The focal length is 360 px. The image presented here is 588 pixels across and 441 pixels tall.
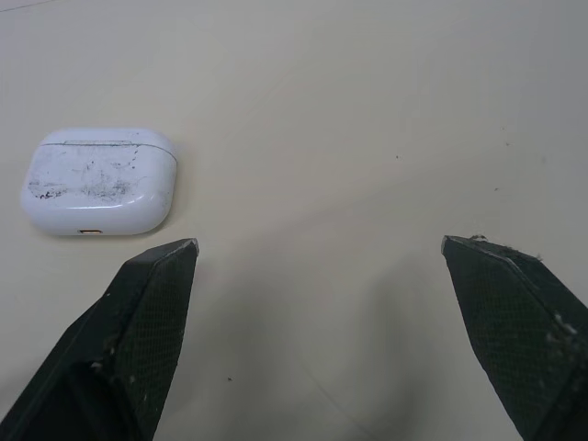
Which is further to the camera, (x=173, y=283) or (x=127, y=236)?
(x=127, y=236)

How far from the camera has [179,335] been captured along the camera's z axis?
0.273 ft

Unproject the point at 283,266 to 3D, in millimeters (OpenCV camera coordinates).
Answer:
(-4, 16, 125)

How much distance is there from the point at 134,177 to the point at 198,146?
0.036 metres

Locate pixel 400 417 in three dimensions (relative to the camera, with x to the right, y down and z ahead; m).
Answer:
(0.031, 0.058, 0.105)

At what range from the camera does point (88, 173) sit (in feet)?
0.382

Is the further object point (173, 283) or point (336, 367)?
point (336, 367)

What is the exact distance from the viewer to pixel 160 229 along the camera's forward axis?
12.7cm

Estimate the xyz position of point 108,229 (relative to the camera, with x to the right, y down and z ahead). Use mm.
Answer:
(-60, 3, 117)

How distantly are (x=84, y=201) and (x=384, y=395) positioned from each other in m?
0.109

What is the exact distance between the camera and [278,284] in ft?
0.400

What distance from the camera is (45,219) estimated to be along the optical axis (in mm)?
112

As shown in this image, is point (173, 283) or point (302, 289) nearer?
point (173, 283)

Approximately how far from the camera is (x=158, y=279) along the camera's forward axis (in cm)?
7.3

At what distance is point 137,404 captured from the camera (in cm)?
6.3

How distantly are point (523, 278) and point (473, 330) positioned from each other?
0.071 feet

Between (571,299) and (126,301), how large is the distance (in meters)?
0.079

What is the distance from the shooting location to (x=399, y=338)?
0.380 ft

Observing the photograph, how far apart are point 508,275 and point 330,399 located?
0.064m

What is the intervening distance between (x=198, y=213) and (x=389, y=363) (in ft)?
0.268

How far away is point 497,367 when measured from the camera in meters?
0.075
